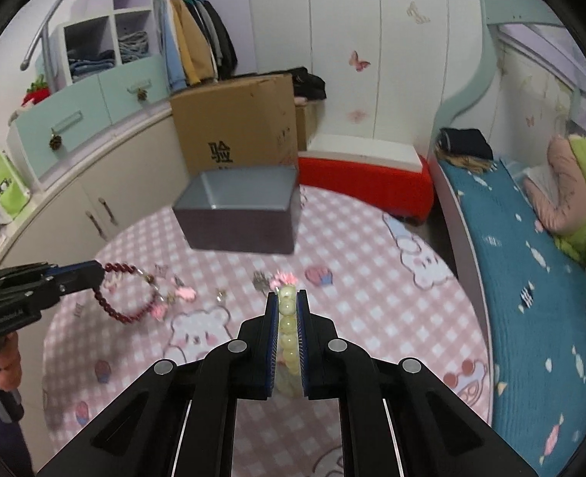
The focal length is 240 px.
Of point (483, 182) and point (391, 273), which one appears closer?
point (391, 273)

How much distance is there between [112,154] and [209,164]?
17.43 inches

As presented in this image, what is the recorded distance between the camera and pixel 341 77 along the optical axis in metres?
1.170

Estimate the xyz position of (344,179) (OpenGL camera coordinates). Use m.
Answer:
(0.284, 0.324, -1.258)

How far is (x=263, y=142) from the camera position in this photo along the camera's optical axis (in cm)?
84.0

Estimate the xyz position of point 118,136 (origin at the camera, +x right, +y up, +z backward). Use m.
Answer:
(-0.683, 0.408, -0.684)

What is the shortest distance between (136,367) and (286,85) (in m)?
1.059

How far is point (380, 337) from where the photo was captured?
0.202m

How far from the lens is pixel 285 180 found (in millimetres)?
281

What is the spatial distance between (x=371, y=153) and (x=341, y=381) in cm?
131.4

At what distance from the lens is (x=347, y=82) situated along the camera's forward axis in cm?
118.1

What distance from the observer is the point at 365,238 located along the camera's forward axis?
29.7 centimetres

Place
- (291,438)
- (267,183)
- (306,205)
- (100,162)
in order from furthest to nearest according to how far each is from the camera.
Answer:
(100,162) > (306,205) > (267,183) > (291,438)

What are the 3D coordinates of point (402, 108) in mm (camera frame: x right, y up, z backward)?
(674, 800, -1187)

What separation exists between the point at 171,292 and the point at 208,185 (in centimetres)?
14.4

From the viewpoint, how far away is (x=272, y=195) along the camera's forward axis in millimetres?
257

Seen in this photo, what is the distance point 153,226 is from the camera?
0.349 metres

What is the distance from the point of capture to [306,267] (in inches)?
10.62

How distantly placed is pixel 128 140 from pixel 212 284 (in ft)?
2.588

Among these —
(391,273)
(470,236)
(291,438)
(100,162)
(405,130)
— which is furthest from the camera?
(405,130)

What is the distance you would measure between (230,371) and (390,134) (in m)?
1.593

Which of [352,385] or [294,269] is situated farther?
[294,269]

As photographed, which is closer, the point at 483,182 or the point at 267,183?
the point at 267,183
